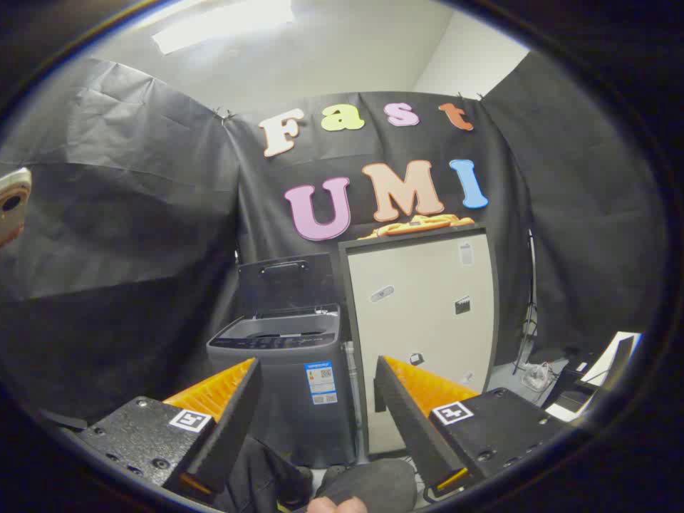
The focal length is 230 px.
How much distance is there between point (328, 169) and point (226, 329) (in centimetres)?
88.7

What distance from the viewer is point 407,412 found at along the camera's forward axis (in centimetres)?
7.7

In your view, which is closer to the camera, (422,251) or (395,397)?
(395,397)

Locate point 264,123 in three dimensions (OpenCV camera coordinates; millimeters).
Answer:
(-413, -874, 1070)

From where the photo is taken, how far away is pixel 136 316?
1.428ft

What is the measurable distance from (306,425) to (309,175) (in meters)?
1.101

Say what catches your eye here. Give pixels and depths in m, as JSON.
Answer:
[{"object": "pale cabinet", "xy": [422, 320], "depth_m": 0.446}, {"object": "washing machine", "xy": [286, 377], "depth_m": 0.430}]

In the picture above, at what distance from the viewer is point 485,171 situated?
96.4cm

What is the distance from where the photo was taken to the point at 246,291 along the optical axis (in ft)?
2.596

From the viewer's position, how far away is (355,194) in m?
1.010

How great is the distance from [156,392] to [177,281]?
43.9cm

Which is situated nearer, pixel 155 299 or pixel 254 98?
pixel 155 299

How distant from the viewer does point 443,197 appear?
97.8 cm

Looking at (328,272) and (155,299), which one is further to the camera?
(328,272)

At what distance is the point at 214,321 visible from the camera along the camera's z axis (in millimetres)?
767

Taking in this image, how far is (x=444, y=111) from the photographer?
39.62 inches

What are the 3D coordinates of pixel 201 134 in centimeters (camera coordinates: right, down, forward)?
(-61.5, -65.5, 78.2)

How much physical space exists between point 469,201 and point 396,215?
0.384 m
